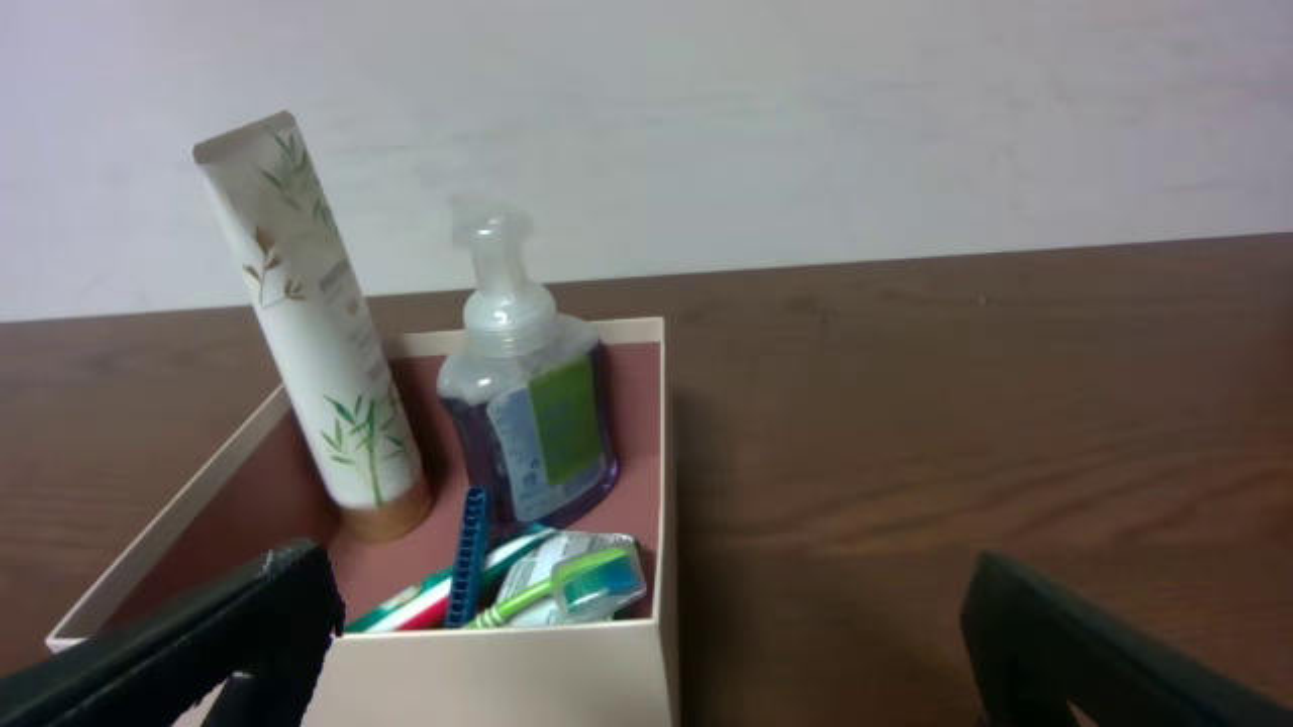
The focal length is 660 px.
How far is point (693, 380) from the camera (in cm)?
45.5
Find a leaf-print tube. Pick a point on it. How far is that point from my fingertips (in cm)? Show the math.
Where the fingertips would meet: pixel (639, 601), depth: about 9.5 cm
Leaf-print tube: pixel (257, 164), depth: about 25.9 cm
Forward = object depth - fingertip depth = 25.9 - 9.5 = 16.4 cm
Right of the fingertips: about -15.2 cm
Down from the fingertips: about -11.3 cm
Straight-line distance = sqrt(forward^2 + right^2 + down^2) = sqrt(16.4^2 + (-15.2)^2 + (-11.3)^2) = 25.1 cm
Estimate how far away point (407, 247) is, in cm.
61.6
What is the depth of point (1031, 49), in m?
0.50
